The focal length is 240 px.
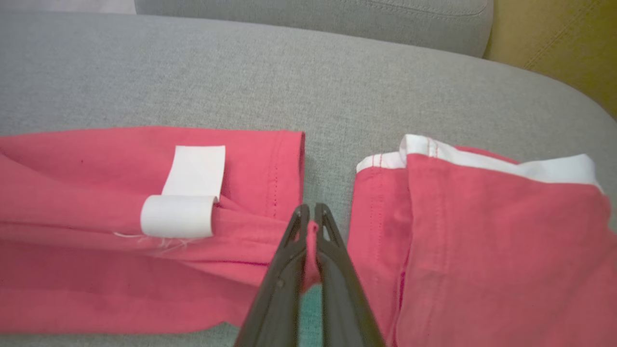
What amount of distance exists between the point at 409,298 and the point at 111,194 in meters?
0.139

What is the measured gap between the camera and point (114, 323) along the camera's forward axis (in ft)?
0.378

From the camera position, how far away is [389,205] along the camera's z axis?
0.135 meters

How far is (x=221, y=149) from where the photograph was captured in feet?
0.412

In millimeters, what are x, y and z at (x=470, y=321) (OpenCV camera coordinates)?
(70, 56, 100)

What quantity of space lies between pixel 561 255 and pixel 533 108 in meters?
0.163

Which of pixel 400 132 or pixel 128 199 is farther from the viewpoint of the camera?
pixel 400 132

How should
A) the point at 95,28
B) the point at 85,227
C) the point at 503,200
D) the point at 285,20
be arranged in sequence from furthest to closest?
1. the point at 285,20
2. the point at 95,28
3. the point at 503,200
4. the point at 85,227

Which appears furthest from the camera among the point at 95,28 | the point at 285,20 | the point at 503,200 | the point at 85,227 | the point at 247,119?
the point at 285,20

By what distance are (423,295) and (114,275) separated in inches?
5.98

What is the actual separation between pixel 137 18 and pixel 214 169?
24.6 centimetres

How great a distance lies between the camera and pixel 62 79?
7.32 inches

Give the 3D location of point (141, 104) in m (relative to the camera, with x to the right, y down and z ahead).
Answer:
(-0.126, -0.066, 0.176)

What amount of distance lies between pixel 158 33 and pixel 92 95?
3.51 inches

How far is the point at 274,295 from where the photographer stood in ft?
0.205

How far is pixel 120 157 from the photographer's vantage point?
12.7cm

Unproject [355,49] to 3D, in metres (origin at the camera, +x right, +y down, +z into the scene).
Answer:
(0.044, -0.136, 0.224)

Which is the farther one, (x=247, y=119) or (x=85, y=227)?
(x=247, y=119)

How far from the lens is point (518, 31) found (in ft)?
1.002

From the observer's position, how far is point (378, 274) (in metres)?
0.114

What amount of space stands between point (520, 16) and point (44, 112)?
534 mm

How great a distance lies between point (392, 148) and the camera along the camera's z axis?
171mm
